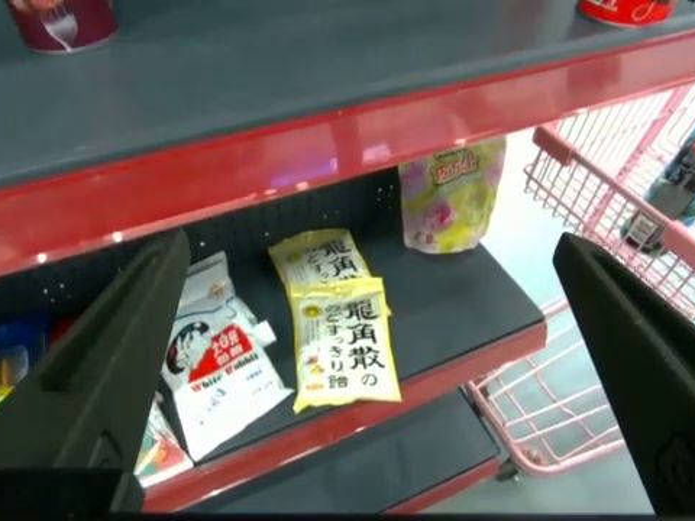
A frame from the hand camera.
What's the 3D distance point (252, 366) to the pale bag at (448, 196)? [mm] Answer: The distance is about 370 mm.
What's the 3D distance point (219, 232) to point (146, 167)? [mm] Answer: The distance is about 453 mm.
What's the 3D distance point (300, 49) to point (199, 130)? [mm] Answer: The distance is about 110 mm.
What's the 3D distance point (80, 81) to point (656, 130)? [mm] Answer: The distance is about 814 mm.
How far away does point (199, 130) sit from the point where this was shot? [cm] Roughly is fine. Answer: It's roughly 25 cm from the lens.
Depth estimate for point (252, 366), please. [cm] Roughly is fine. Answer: I'd say 58 cm.
